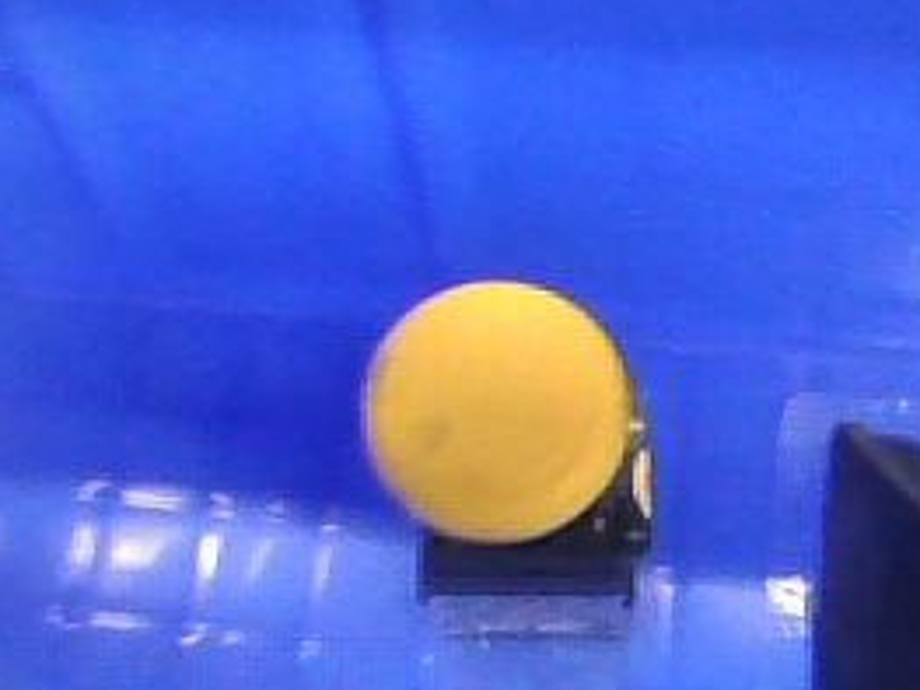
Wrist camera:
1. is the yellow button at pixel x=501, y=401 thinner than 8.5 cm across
yes
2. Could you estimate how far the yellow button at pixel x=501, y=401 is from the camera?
246 mm
